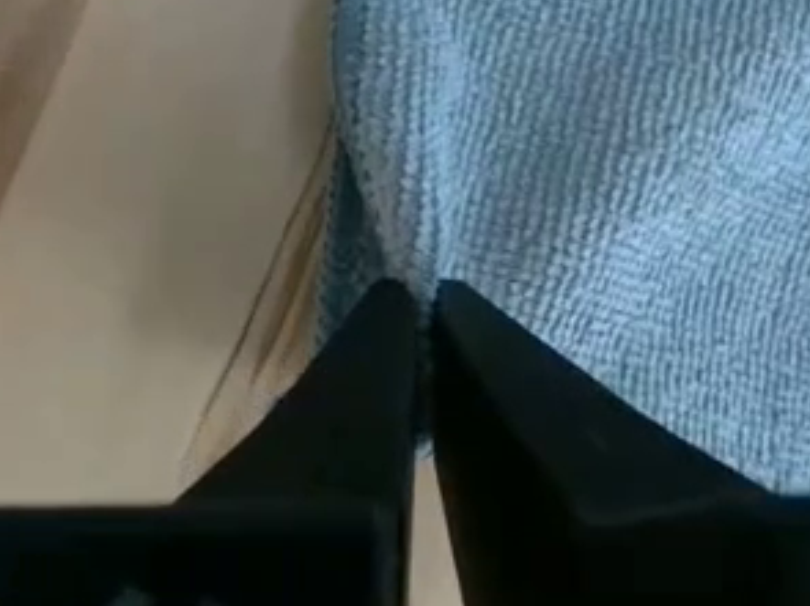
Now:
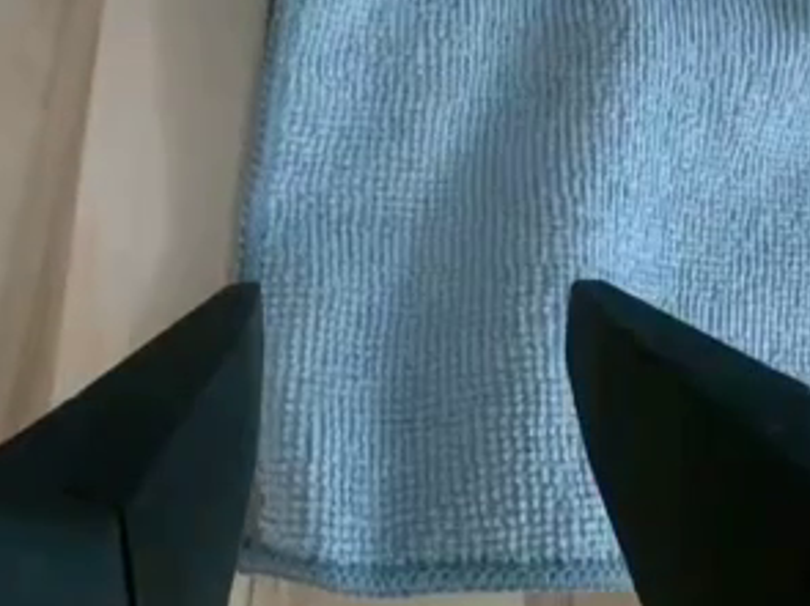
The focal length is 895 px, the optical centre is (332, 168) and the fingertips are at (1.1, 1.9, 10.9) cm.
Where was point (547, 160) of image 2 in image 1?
[715, 21]
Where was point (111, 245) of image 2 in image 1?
out of view
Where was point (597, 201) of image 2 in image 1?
[757, 87]
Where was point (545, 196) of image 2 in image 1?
[703, 62]
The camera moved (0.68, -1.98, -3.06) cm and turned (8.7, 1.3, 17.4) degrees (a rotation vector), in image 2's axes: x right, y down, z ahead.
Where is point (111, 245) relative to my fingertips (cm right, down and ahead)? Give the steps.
Match in image 1: out of view, so can't triangulate
Estimated depth ≈ 15.9 cm
Right of the camera = (x - centre x) × depth / focal length = (111 - 332) × 15.9 / 895 = -3.9 cm
Down from the camera = (y - centre y) × depth / focal length = (245 - 168) × 15.9 / 895 = 1.4 cm
From the fingertips = (right, down, depth) - fingertips = (-3.9, 1.4, 15.9) - (1.1, 1.9, 10.9) = (-5.0, -0.5, 5.0) cm
Between the fingers? no
